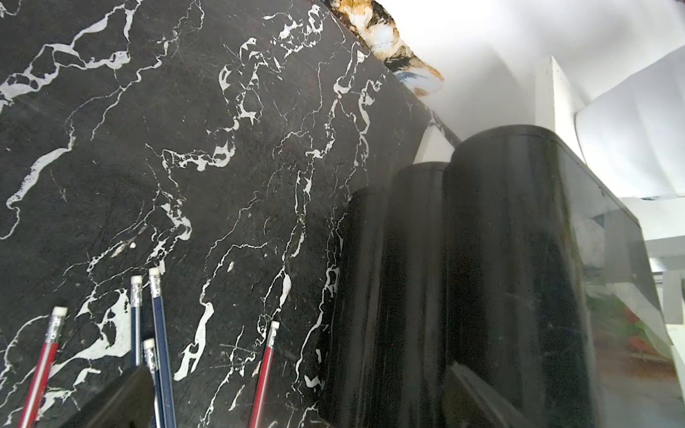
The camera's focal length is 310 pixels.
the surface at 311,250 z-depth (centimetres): 29.7
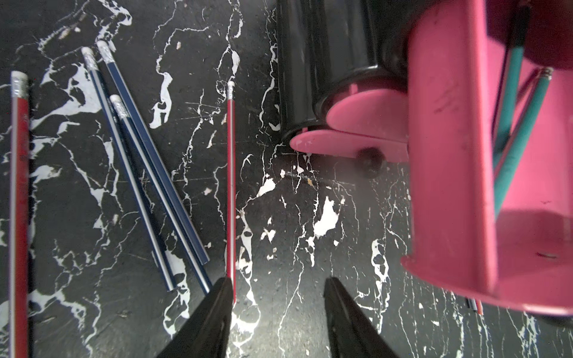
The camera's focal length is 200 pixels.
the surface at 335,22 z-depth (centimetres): 12.1
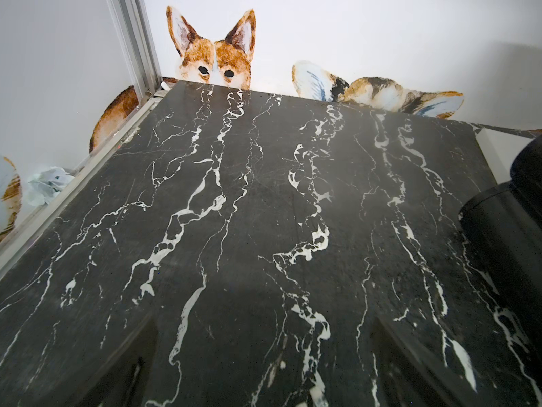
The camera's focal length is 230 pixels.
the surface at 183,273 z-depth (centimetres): 18.2
